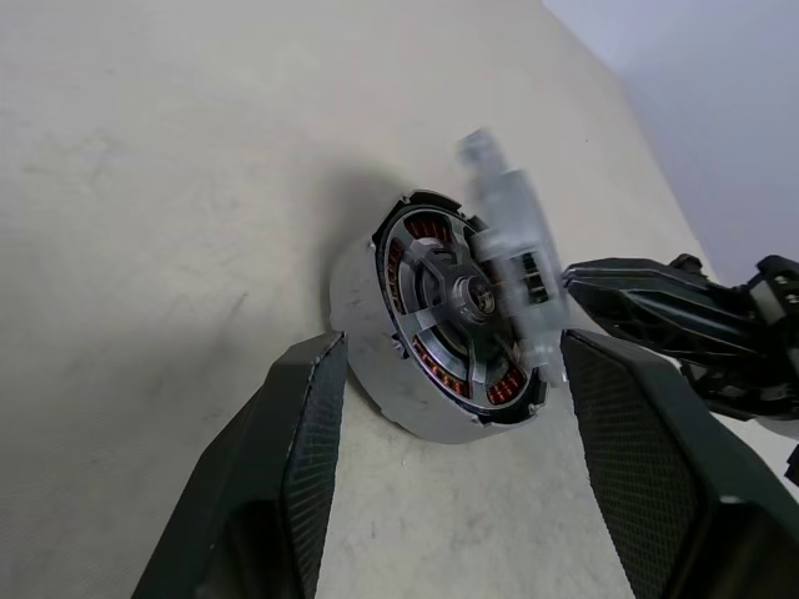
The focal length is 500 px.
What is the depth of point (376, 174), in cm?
21.2
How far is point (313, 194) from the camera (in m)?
0.180
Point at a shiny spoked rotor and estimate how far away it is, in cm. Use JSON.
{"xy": [441, 335], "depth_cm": 15.1}
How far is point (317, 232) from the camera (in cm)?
17.4
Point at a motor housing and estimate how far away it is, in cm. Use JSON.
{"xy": [371, 365], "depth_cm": 14.7}
